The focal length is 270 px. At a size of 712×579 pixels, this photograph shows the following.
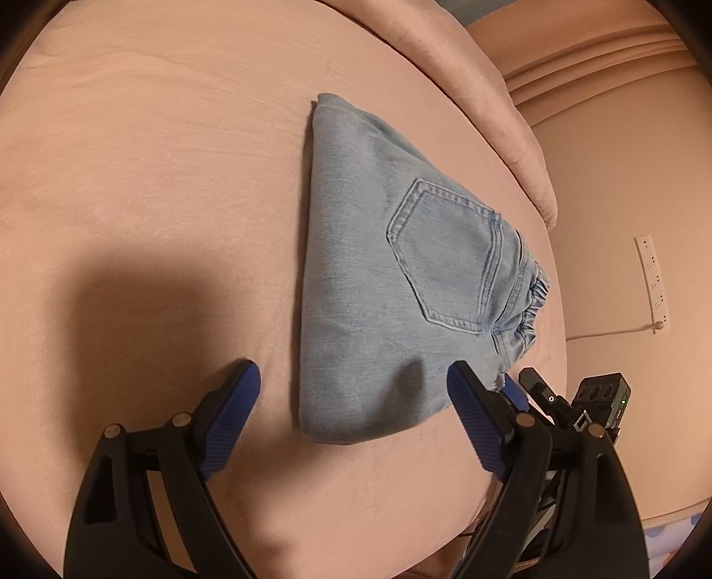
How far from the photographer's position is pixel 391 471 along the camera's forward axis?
0.155 metres

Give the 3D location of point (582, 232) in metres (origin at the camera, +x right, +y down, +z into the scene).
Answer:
(0.976, -0.258, 0.887)

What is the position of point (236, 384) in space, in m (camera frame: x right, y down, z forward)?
(-0.045, 0.033, 0.089)

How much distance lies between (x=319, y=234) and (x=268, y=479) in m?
0.125

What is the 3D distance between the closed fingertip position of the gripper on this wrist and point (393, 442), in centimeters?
7.5

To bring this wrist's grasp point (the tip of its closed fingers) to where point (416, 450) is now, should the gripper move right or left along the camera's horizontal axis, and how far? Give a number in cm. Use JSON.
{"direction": "right", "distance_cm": 4.1}

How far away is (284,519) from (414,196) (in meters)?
0.209

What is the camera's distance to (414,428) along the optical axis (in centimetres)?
17.5

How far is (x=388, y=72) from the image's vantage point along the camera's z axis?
0.269m

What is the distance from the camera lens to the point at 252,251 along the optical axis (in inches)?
5.02

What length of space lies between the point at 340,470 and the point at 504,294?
0.185 meters

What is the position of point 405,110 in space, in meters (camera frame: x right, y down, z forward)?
(0.053, -0.210, 0.265)

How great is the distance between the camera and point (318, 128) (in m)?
0.148

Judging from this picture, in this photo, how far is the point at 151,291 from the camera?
0.092m

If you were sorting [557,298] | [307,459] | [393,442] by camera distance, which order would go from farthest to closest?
1. [557,298]
2. [393,442]
3. [307,459]

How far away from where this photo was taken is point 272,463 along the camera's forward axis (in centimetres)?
11.0

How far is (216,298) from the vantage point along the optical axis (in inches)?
4.40

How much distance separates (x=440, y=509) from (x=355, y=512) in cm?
10.4

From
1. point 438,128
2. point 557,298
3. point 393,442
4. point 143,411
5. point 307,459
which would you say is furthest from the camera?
point 557,298

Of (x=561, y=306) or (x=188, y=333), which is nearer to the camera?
(x=188, y=333)

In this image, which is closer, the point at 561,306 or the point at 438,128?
the point at 438,128

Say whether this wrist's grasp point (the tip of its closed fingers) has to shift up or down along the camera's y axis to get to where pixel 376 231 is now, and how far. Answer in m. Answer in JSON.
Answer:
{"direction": "up", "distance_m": 0.068}

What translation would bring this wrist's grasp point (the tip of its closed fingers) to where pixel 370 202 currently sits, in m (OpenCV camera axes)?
(0.007, -0.085, 0.019)

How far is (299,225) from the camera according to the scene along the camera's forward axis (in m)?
0.148

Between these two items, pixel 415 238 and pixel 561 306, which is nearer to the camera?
pixel 415 238

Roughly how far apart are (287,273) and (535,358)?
0.436 metres

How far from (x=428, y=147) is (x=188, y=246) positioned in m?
0.272
